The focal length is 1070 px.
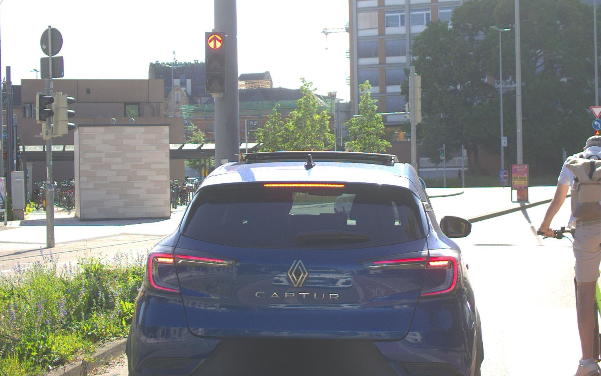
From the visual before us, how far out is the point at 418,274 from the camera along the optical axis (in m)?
5.00

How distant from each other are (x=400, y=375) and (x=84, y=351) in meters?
3.62

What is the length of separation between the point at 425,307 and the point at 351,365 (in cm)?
44

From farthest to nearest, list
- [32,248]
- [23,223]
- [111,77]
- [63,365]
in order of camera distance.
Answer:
[111,77] > [23,223] > [32,248] > [63,365]

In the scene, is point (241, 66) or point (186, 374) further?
point (241, 66)

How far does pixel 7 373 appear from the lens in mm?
6991

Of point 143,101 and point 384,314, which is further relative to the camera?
point 143,101

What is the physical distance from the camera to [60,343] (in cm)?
779

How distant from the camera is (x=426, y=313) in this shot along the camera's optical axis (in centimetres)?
498

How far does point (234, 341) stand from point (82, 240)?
765 inches

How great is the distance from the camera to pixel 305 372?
5068 millimetres

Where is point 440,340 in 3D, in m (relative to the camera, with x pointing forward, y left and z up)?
(4.95, -0.66, -0.72)

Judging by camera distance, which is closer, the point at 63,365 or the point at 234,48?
the point at 63,365

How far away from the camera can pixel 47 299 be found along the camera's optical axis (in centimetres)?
952

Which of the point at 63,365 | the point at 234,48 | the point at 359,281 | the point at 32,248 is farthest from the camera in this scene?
the point at 32,248

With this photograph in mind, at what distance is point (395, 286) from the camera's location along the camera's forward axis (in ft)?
16.3

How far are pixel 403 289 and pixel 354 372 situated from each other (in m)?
0.44

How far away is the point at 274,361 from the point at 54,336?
144 inches

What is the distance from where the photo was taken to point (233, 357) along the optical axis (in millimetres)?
5051

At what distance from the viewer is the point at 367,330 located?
4913mm

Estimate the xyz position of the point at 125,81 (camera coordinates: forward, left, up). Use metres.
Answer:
(69.79, 11.25, 6.64)

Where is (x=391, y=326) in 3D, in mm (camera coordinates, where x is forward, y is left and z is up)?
(4907, -425, -647)

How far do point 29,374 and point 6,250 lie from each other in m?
14.9
